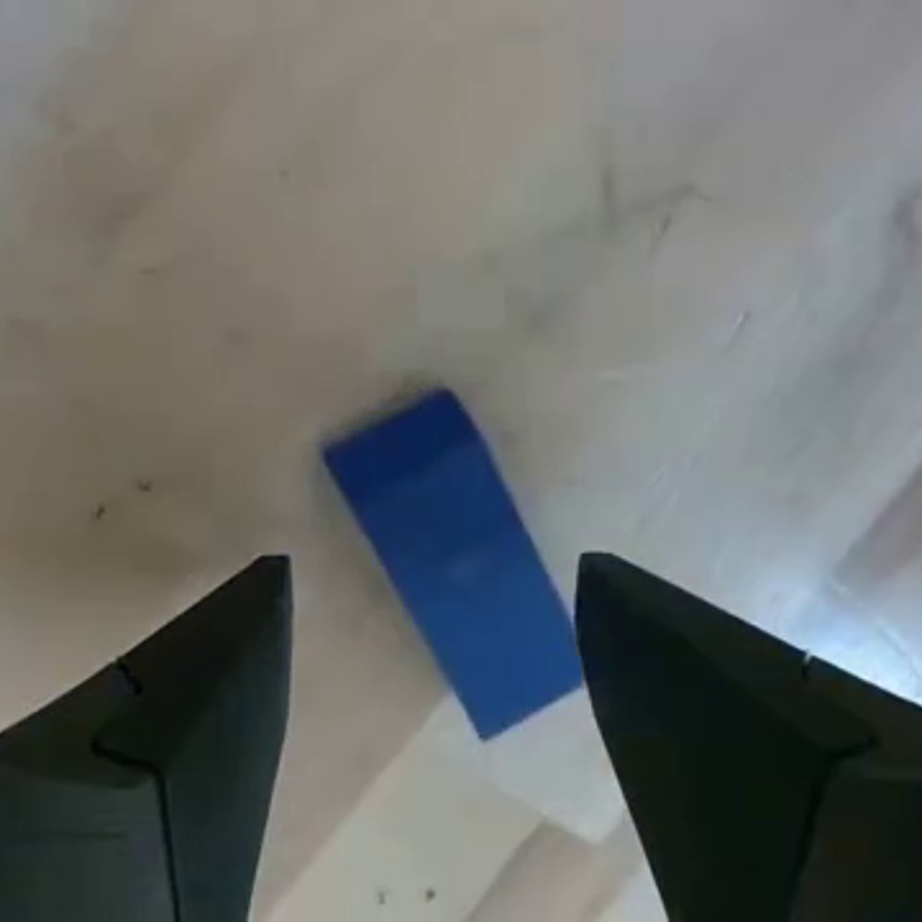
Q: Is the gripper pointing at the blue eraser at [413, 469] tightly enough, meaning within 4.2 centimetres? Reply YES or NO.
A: YES
